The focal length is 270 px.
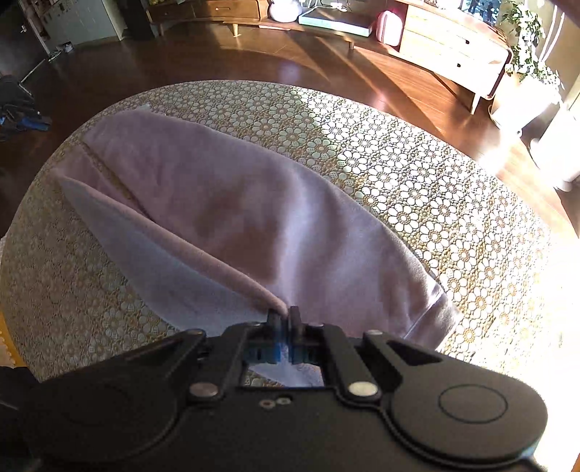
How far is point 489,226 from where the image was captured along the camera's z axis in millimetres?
316

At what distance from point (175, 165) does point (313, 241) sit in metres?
0.233

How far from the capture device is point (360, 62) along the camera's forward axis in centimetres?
128.5

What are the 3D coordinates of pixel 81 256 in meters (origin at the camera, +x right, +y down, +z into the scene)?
(-0.337, 0.008, 0.346)

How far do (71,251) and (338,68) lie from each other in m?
1.521

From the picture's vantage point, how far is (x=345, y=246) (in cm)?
29.5

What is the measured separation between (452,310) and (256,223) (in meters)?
0.241

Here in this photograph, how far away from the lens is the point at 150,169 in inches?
14.31

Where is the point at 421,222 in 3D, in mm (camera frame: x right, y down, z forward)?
(175, -38, 324)

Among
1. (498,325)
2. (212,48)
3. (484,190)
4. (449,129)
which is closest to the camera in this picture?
(498,325)

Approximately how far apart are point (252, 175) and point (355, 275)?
0.179 m

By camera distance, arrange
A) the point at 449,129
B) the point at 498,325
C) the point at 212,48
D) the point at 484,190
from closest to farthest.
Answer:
1. the point at 498,325
2. the point at 484,190
3. the point at 449,129
4. the point at 212,48

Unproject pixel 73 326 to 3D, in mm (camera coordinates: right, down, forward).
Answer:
(-325, 114, 302)

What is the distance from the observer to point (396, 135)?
385 mm

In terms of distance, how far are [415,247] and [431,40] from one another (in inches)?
51.40

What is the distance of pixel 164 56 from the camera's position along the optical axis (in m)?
1.522

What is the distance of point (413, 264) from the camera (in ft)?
0.899

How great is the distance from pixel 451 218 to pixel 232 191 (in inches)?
11.76

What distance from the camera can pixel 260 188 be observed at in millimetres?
327

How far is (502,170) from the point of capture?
3.118 feet

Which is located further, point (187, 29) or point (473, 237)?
point (187, 29)

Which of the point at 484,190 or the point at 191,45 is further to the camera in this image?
the point at 191,45
